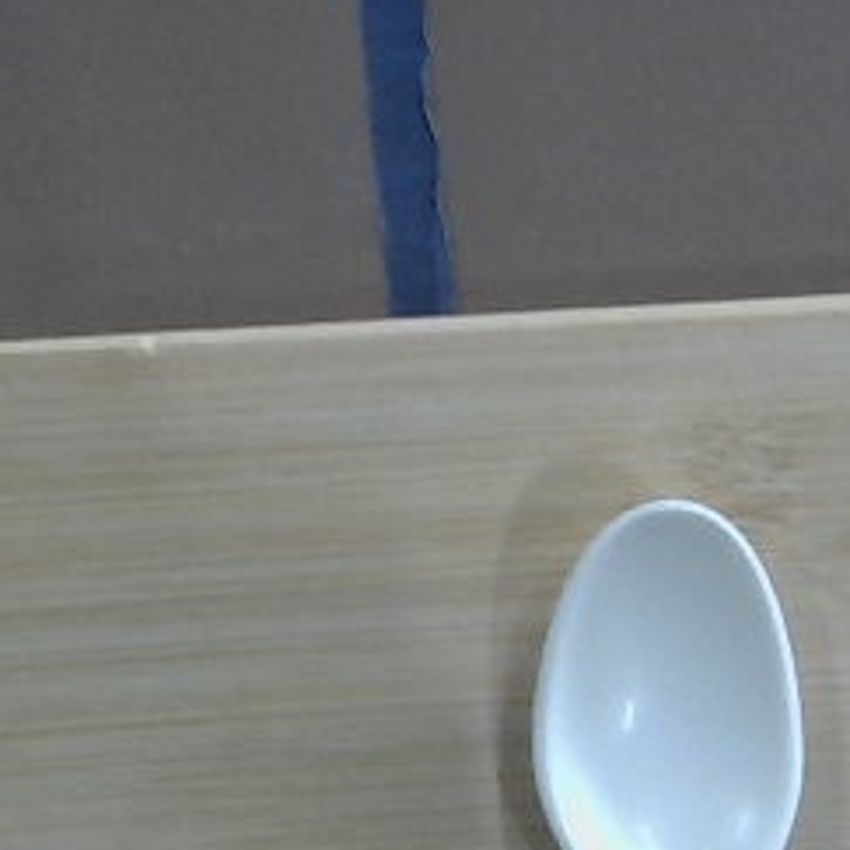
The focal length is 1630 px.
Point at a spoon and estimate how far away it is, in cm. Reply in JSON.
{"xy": [669, 725], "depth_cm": 20.4}
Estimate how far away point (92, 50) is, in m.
0.233
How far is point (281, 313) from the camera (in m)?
0.230
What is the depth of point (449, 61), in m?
0.235
